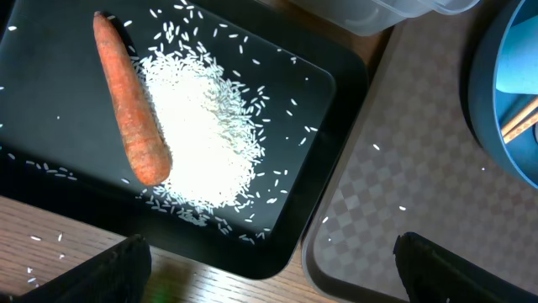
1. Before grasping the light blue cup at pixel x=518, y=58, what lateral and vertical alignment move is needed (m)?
right by 0.20 m, then up by 0.04 m
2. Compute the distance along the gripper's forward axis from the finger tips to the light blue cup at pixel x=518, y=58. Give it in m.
0.16 m
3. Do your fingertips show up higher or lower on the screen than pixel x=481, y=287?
higher
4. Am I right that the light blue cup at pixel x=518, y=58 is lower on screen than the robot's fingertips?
no
